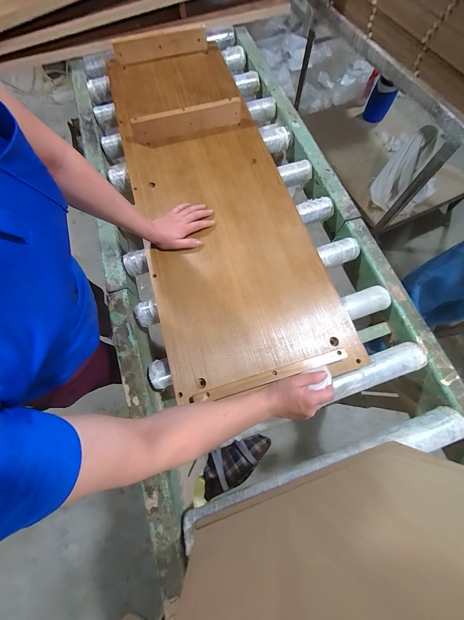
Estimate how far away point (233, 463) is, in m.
0.81
